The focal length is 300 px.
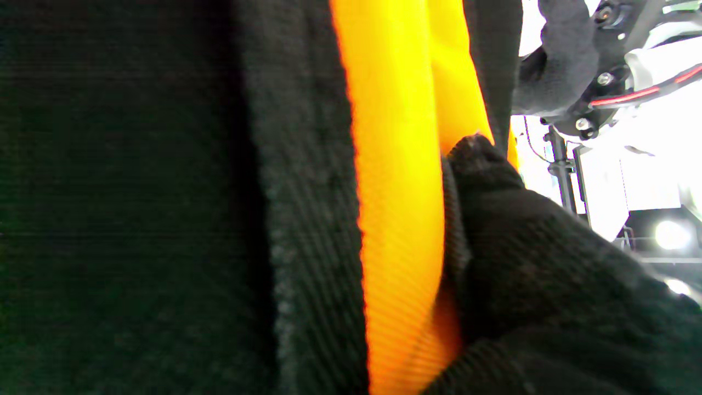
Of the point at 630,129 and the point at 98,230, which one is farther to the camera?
the point at 630,129

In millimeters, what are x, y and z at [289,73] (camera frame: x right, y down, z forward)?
(-13, -30, 71)

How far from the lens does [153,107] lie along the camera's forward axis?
2.69 inches

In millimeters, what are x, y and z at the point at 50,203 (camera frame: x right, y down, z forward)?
(-63, 1, 63)

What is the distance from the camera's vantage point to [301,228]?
71mm

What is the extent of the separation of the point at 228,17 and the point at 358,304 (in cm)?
7.4

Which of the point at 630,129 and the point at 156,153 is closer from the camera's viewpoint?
the point at 156,153

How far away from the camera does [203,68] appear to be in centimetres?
7.0

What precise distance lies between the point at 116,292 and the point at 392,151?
7.2 cm

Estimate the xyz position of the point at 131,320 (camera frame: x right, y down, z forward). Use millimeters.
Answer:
(-47, 26, 65)

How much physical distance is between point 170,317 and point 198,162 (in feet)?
0.116

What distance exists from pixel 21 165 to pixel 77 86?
0.066ft

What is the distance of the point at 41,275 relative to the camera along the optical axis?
0.203 ft

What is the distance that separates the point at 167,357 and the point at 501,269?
3.30 inches

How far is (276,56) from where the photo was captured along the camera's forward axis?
7.0 centimetres

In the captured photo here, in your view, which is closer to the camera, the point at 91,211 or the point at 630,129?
the point at 91,211

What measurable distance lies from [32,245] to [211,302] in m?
0.038

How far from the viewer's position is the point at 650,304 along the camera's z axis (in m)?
0.063

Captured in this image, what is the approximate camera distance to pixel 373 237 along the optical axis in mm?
77

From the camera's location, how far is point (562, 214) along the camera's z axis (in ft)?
0.272

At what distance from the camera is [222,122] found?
7.0cm
